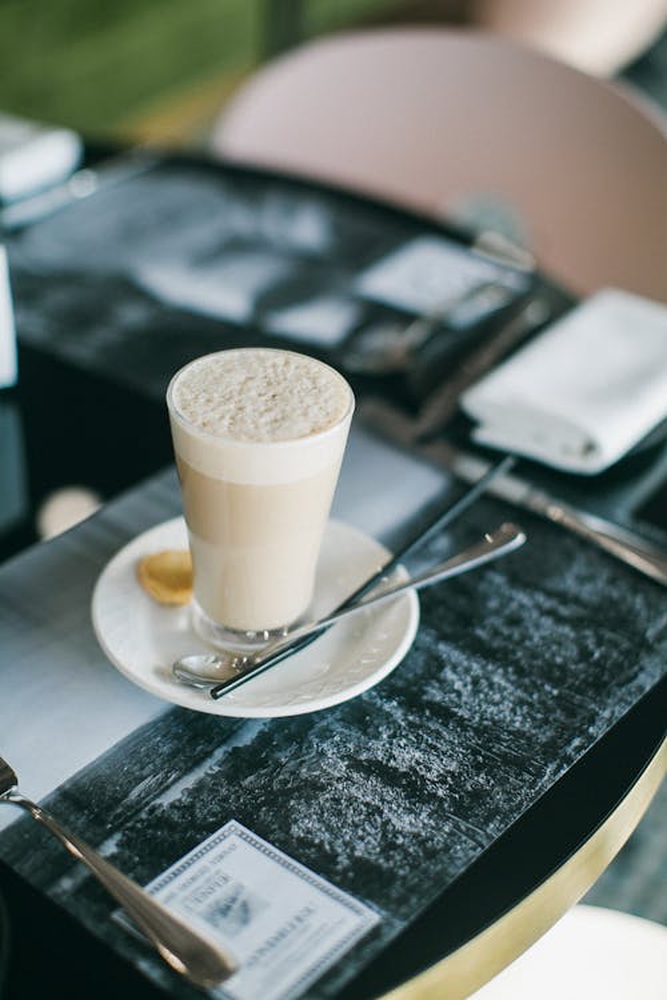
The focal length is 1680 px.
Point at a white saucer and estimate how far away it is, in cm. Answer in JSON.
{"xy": [284, 683], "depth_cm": 72.2}
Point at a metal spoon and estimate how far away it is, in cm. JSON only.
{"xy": [263, 660], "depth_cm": 71.9}
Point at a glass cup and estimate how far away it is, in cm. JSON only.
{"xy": [255, 508], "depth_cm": 71.8}
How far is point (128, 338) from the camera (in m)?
0.970
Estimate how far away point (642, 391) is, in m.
0.897
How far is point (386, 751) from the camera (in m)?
0.703
